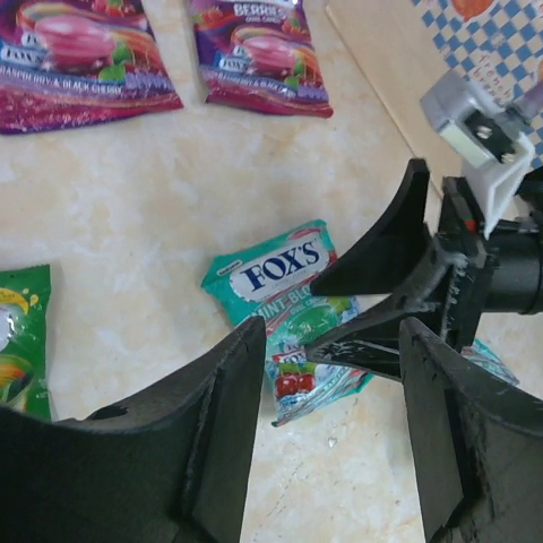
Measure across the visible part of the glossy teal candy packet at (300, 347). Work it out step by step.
Actual span: about 14.5 cm
Opposite edges: (259, 244), (324, 405)
Span in pixels = sqrt((324 - 259)^2 + (405 - 244)^2) = 174 px
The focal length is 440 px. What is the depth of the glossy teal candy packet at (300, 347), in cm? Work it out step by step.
Distance = focal length * actual span / span in pixels = 440 * 14.5 / 174 = 36.7 cm
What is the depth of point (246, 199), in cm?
40.3
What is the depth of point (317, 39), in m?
0.493
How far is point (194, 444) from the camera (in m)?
0.076
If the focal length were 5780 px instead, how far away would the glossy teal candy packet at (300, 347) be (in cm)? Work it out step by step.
Distance = focal length * actual span / span in pixels = 5780 * 14.5 / 174 = 481.7 cm
